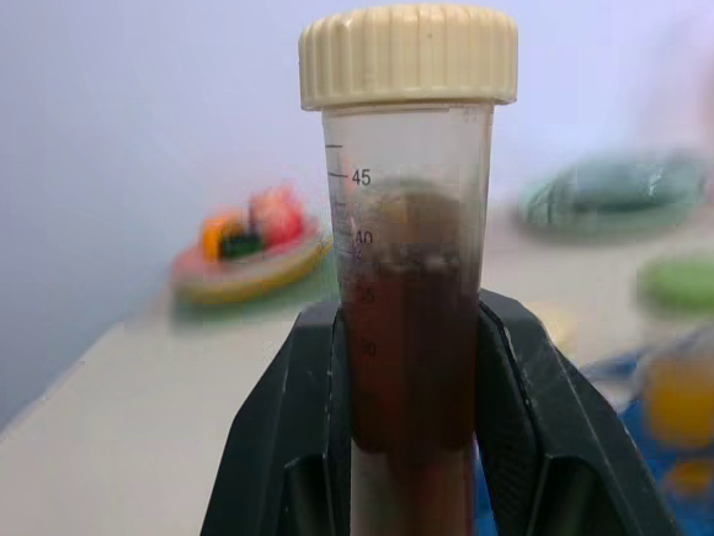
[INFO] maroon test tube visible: 1
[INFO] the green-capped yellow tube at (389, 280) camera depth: Not in the image
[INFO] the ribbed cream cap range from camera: 63 millimetres
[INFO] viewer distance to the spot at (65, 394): 455 millimetres
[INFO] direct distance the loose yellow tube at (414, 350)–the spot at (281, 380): No loose yellow tube visible
